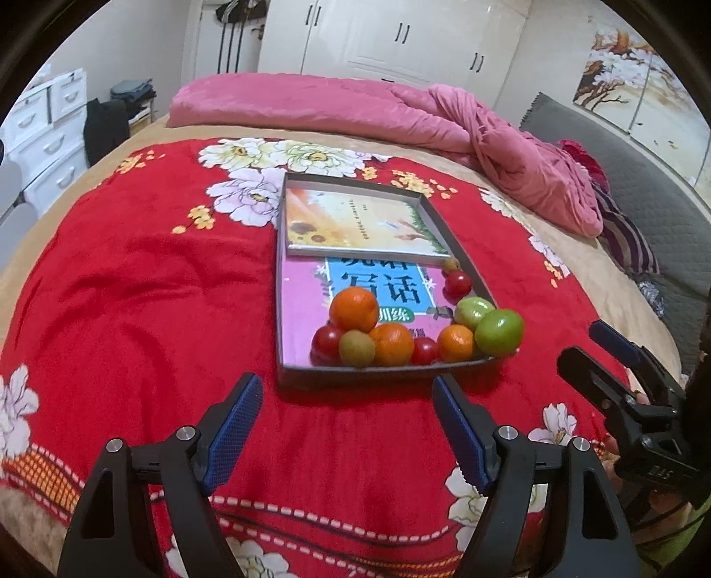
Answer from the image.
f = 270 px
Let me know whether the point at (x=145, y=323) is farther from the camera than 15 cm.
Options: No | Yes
Yes
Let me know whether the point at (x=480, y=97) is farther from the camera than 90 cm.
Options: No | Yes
Yes
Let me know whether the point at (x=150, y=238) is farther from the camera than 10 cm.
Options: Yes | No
Yes
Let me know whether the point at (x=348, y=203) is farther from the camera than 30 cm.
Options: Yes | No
Yes
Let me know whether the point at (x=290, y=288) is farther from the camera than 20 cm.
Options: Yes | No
Yes
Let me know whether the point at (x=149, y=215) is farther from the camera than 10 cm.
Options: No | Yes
Yes
